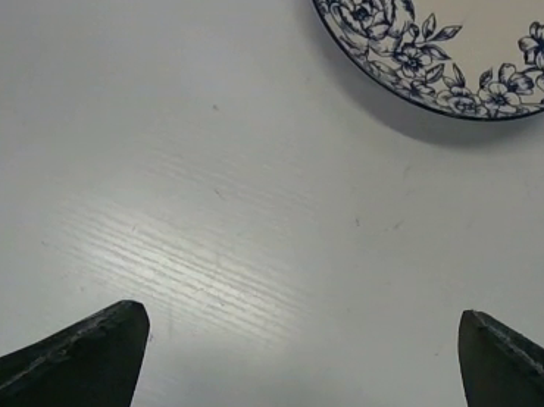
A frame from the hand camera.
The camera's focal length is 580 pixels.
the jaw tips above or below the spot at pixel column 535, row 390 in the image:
above
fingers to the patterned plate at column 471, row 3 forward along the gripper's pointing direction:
0.29 m
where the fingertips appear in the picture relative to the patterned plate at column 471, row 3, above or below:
below
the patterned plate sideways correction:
right by 0.10 m
